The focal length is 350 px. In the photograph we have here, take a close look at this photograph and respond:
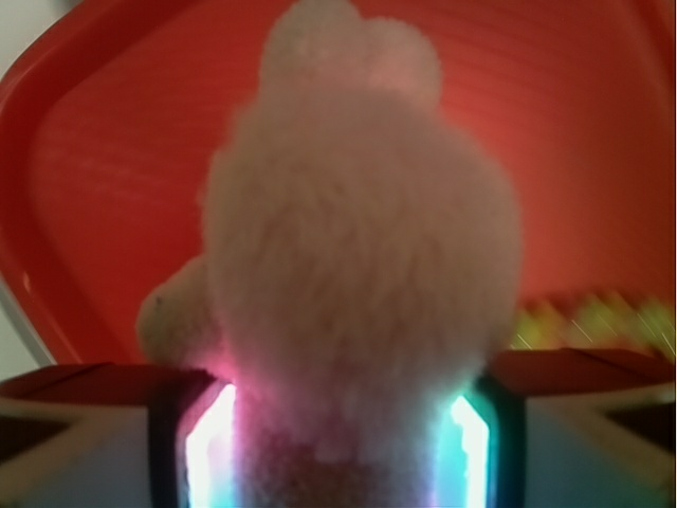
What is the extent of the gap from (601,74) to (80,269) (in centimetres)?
27.7

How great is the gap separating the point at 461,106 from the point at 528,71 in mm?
38

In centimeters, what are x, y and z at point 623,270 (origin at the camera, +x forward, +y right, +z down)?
(17.9, 16.6, 0.6)

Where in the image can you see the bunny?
(360, 254)

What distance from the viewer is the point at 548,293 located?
0.587 feet

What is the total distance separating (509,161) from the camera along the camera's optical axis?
6.55 inches

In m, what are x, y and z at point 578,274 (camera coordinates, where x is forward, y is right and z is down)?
(0.178, 0.137, 0.008)

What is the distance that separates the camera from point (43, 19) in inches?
5.42

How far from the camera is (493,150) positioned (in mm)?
165

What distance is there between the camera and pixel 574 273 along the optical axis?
17.8 cm

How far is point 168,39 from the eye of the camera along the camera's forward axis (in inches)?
5.88

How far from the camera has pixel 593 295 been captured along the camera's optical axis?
0.180m

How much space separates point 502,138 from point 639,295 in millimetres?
122

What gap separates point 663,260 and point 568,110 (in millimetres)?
105

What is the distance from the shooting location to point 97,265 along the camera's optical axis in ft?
0.542
